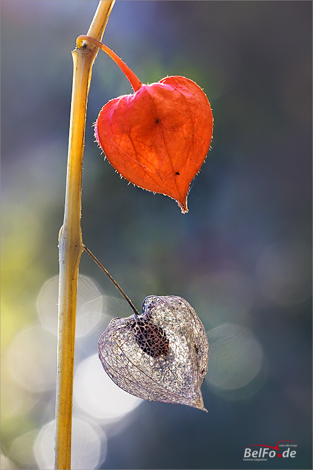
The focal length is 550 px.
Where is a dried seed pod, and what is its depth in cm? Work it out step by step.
Position in the image: (158, 352)
Edges: (111, 321), (202, 381)
Size in pixels = √((202 - 111)² + (381 - 321)²) = 109 px
Actual size ≈ 4.1 cm
Distance from the camera = focal length × actual size / size in pixels = 550 × 4.1 / 109 = 20.7 cm
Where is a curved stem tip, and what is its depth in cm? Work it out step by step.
Position in the image: (115, 58)
Edges: (81, 34), (141, 84)
Size in pixels = √((141 - 81)² + (84 - 34)²) = 78 px
Actual size ≈ 2.7 cm
Distance from the camera = focal length × actual size / size in pixels = 550 × 2.7 / 78 = 19.0 cm
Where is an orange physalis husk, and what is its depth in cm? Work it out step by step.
Position in the image: (157, 133)
Edges: (88, 37), (185, 210)
Size in pixels = √((185 - 88)² + (210 - 37)²) = 198 px
Actual size ≈ 6.7 cm
Distance from the camera = focal length × actual size / size in pixels = 550 × 6.7 / 198 = 18.6 cm
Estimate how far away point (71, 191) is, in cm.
19.0
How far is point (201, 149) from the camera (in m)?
0.190
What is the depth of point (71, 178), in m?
0.191
